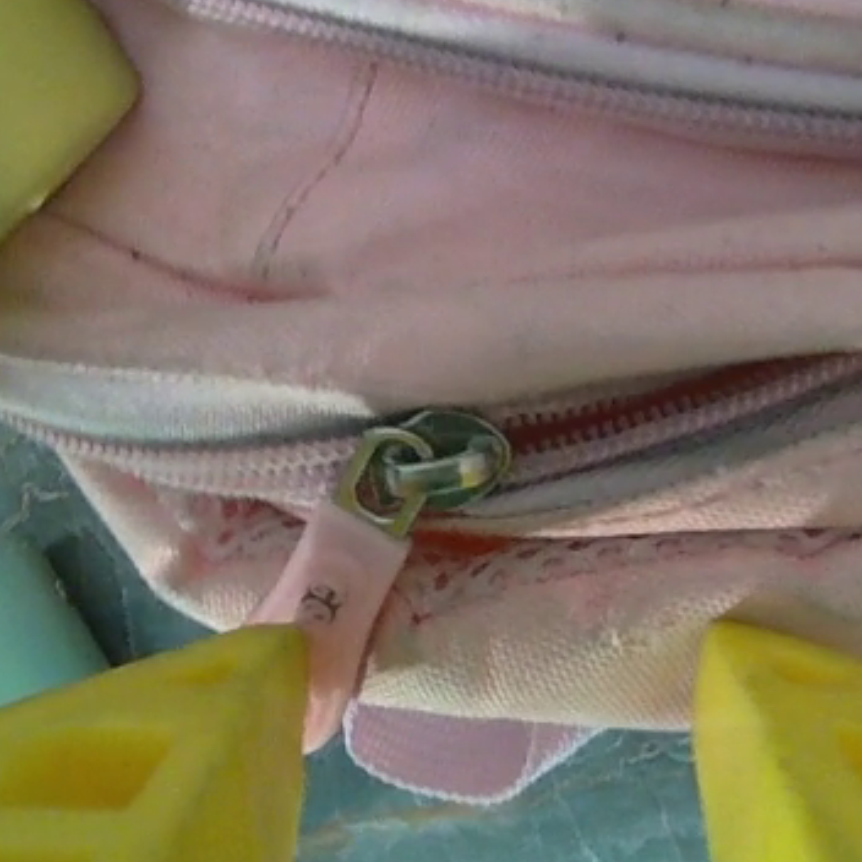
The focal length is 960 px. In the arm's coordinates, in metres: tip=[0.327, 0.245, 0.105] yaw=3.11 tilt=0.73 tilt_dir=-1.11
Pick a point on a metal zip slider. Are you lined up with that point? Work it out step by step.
Metal zip slider: at (422, 459)
Where the gripper would land, going straight down: (510, 665)
Error right in the image ≈ -0.007 m
Error up in the image ≈ 0.021 m
Image right, in the arm's axes = (cos(yaw), sin(yaw)) = (cos(3.11), sin(3.11)) = (-1.000, 0.032)
Image up, in the arm's axes = (-sin(yaw), cos(yaw)) = (-0.032, -1.000)
Move = error right · image right + error up · image up = -0.007 · (-1.000, 0.032) + 0.021 · (-0.032, -1.000) = (0.006, -0.021) m
Target = tip + move = (0.327, 0.245) + (0.006, -0.021) = (0.333, 0.224) m
Distance to move = √(0.006² + (-0.021)²) = 0.022 m
Lined up (within 0.02 m)? 0.022 ≥ 0.02, so no
